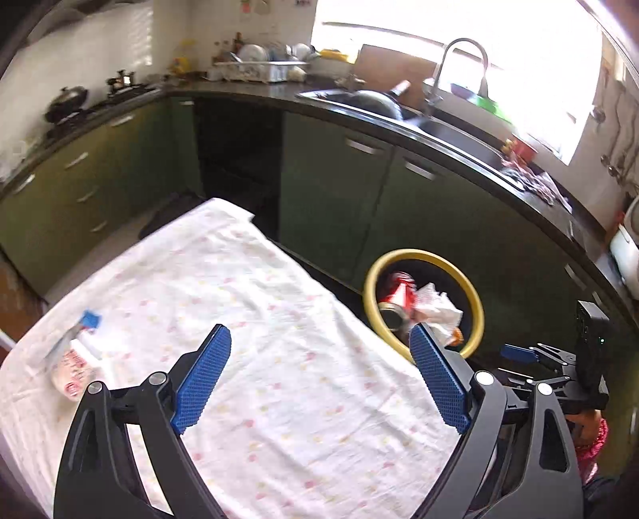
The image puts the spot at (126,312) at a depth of 25 centimetres.
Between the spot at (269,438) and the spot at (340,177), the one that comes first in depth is the spot at (269,438).
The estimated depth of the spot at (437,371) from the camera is 8 centimetres.
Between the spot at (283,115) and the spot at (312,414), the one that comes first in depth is the spot at (312,414).
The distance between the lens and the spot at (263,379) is 23 centimetres.
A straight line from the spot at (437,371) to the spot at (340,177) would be 77 centimetres long.
